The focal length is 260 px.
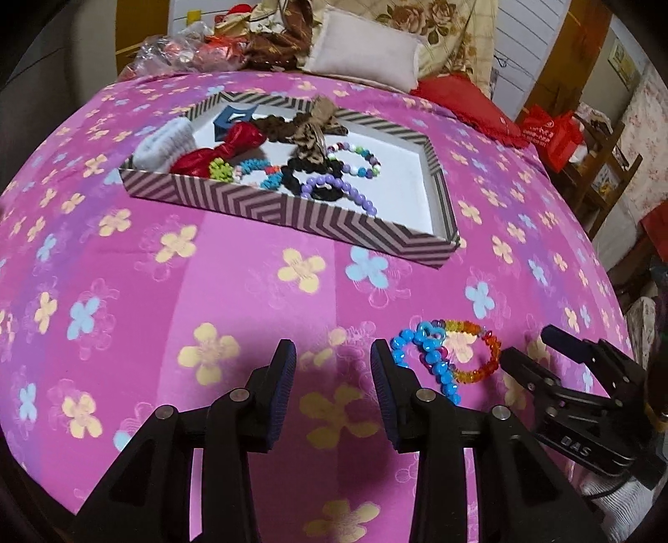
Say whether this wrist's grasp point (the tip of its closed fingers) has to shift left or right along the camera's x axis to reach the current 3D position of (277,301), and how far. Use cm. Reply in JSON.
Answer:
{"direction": "left", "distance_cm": 4.0}

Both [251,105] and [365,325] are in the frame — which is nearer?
[365,325]

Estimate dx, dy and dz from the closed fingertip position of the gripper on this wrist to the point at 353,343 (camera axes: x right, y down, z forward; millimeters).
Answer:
(14, 8, 41)

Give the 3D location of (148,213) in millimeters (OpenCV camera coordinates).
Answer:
(-180, -65, 194)

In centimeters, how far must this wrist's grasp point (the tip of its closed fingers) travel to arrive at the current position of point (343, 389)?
4.2

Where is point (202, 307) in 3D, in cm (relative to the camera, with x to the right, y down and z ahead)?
(-9.2, 1.9, 16.2)

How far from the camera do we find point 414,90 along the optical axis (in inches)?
26.98

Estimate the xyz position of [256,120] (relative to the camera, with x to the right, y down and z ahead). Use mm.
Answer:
(-97, -202, 267)

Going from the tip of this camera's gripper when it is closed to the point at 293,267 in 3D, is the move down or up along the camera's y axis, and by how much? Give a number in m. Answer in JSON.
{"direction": "up", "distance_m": 0.045}

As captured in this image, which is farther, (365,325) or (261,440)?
(365,325)

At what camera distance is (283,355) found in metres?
0.102

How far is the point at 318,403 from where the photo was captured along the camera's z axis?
0.477 feet

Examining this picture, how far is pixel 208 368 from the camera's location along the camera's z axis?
14.2cm

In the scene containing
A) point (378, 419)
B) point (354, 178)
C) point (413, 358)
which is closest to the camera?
point (378, 419)

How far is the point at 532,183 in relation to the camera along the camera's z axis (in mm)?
463

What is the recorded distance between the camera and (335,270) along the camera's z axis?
20.1 cm

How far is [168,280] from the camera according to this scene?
0.543ft

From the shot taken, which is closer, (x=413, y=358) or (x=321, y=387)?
(x=321, y=387)

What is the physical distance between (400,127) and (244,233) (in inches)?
10.82

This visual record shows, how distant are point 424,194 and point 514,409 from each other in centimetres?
25.5

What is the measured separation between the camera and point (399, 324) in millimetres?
186

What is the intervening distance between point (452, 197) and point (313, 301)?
9.64 inches

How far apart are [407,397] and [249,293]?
0.133 m

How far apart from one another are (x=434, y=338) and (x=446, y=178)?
10.45 inches

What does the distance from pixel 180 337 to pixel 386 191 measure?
0.807 ft

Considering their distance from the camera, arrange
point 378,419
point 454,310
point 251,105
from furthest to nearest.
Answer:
1. point 251,105
2. point 454,310
3. point 378,419

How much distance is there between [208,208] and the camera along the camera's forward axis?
20.4 centimetres
